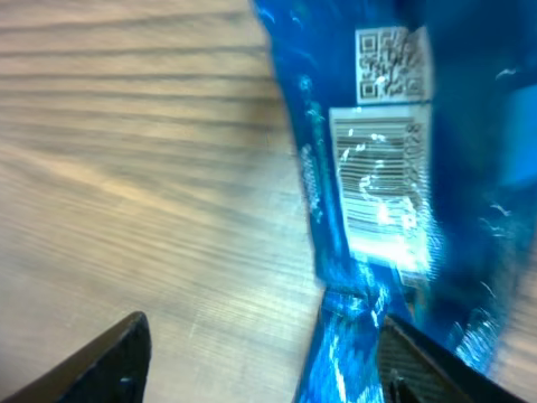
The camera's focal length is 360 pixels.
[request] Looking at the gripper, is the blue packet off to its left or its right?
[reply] right
